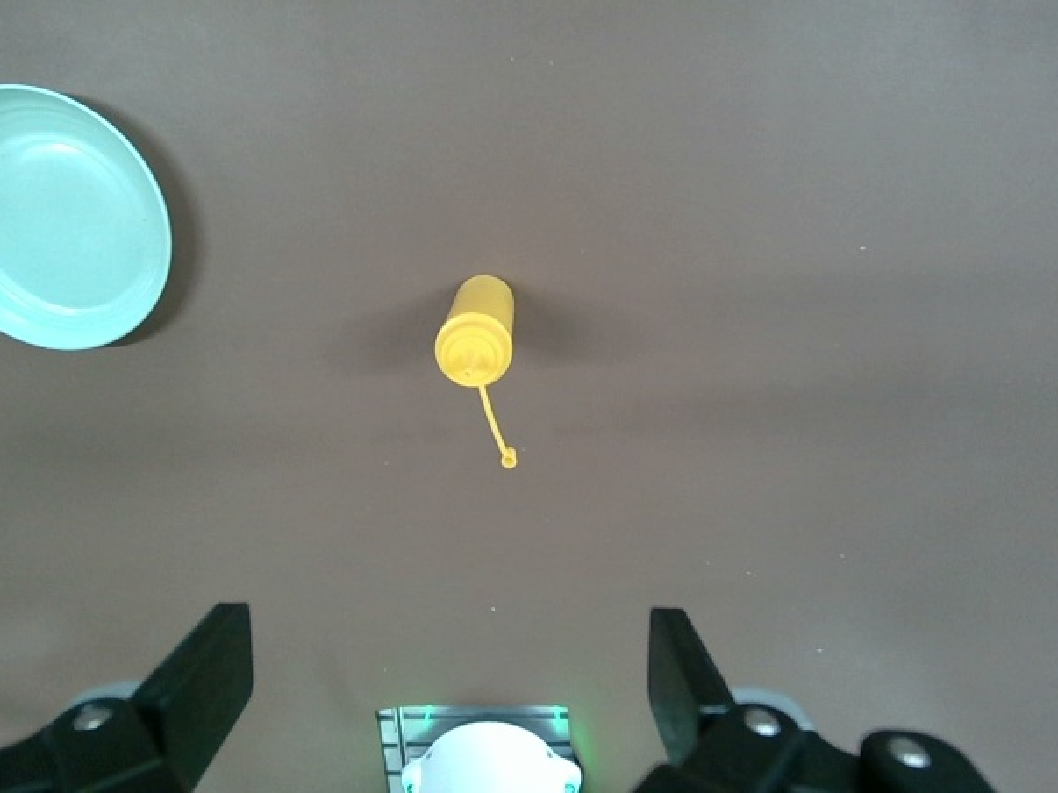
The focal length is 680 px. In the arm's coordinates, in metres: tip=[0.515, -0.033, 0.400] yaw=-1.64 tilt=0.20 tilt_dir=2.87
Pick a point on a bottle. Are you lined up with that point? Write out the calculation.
Bottle: at (476, 334)
Where the gripper would land: (495, 344)
Offset right in the image ≈ -0.011 m
Offset up in the image ≈ 0.005 m
Image right, in the arm's axes = (cos(yaw), sin(yaw)) = (cos(-1.64), sin(-1.64)) = (-0.069, -0.998)
Image up, in the arm's axes = (-sin(yaw), cos(yaw)) = (0.998, -0.069)
Move = offset right × image right + offset up × image up = -0.011 × (-0.069, -0.998) + 0.005 × (0.998, -0.069) = (0.006, 0.011) m
New position = tip + move = (0.515, -0.033) + (0.006, 0.011) = (0.521, -0.022) m
Length of the move = √(0.006² + 0.011²) = 0.013 m
Lined up (within 0.02 m)? 0.013 < 0.02, so yes
